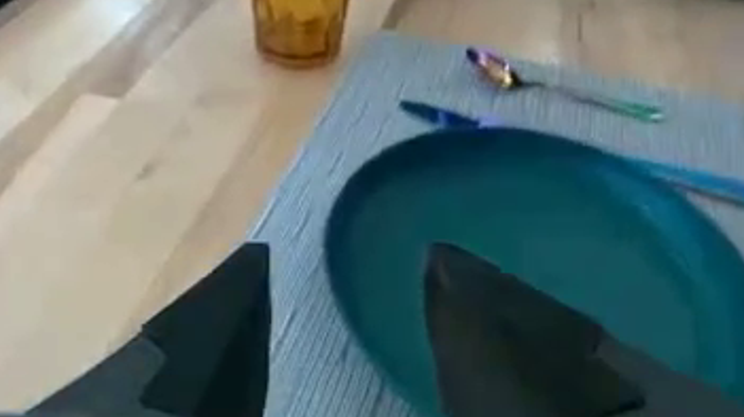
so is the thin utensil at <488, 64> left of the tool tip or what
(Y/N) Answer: N
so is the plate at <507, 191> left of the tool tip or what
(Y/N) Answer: N
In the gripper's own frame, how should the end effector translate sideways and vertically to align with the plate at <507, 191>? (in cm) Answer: 11.9 cm to the right, 10.3 cm down
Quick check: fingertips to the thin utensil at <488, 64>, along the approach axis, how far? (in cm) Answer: ~41.4 cm
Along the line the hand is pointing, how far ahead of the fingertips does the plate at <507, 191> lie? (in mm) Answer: ~275 mm
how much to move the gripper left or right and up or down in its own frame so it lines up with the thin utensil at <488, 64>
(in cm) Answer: 14.1 cm to the right, 5.8 cm down
